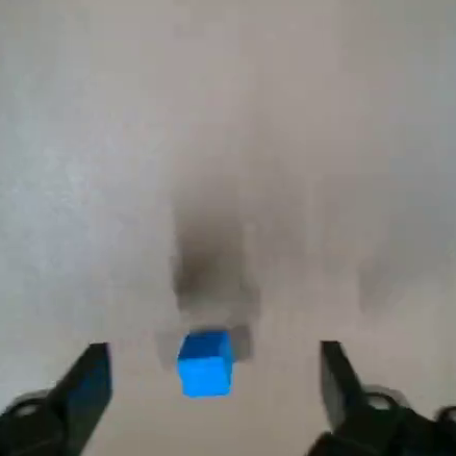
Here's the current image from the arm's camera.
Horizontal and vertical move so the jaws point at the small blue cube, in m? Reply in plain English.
Slide 0.006 m to the left and 0.008 m down.

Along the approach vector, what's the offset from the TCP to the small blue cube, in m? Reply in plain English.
It's 0.011 m.

